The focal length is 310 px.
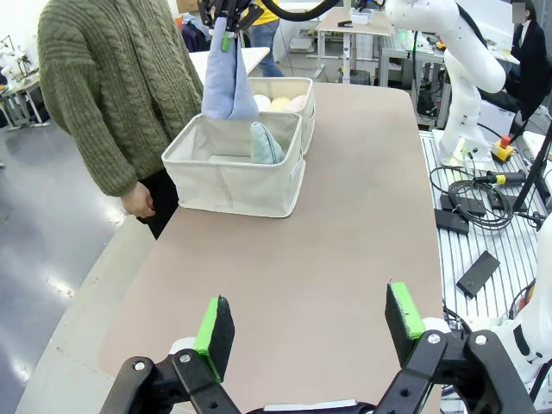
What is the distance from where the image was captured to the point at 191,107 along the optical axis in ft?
2.767

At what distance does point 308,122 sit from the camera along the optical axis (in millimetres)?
816

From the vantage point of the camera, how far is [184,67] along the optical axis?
81.5cm

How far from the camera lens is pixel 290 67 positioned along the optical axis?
13.355 feet

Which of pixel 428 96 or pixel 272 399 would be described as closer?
pixel 272 399

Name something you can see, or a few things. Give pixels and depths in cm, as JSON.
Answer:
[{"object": "bare tabletop", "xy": [328, 250], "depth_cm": 60.6}]

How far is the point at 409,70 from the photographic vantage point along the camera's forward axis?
9.177 feet

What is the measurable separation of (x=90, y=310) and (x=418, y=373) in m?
1.876

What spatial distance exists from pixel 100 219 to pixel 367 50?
398.8 centimetres

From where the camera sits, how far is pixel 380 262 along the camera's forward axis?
1.877ft

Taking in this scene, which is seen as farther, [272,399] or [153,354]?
[153,354]

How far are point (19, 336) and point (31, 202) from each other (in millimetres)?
1491

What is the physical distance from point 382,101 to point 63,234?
232.1 centimetres

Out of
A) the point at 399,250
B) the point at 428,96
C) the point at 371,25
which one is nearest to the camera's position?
the point at 399,250

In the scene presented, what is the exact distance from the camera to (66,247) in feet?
6.325

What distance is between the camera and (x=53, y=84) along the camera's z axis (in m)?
0.513

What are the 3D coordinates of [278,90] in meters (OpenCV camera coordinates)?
(0.014, -0.370, 0.923)

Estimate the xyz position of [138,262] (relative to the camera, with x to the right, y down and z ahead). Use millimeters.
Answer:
(-811, 313, 1739)
